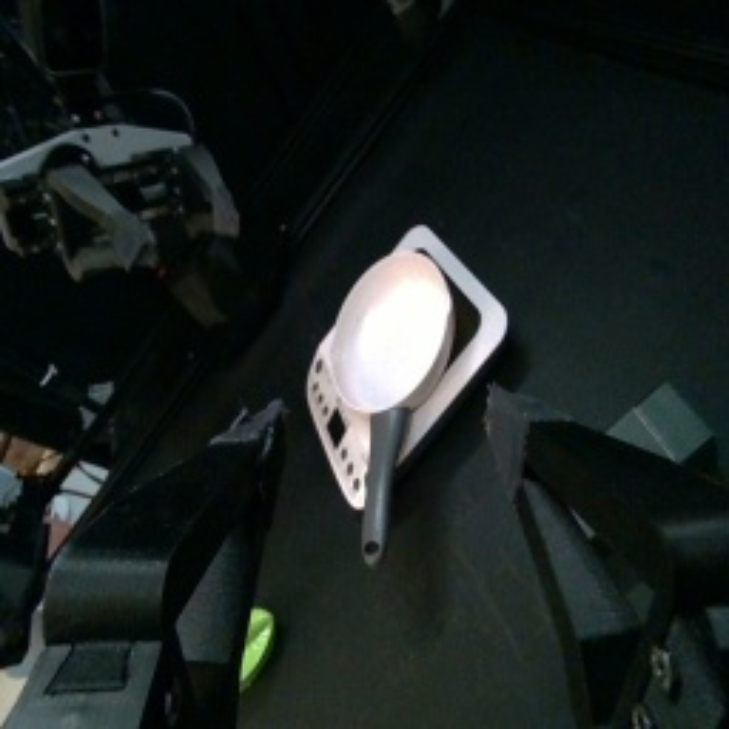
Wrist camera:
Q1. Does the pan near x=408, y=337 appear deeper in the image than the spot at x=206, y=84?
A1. No

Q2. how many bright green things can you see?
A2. just one

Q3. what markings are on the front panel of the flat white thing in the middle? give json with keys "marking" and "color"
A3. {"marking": "round dots and a small rectangle", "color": "dark"}

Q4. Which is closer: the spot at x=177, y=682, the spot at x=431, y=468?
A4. The spot at x=177, y=682

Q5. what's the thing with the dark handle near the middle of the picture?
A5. a small frying pan

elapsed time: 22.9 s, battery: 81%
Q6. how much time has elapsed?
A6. 22.9 s

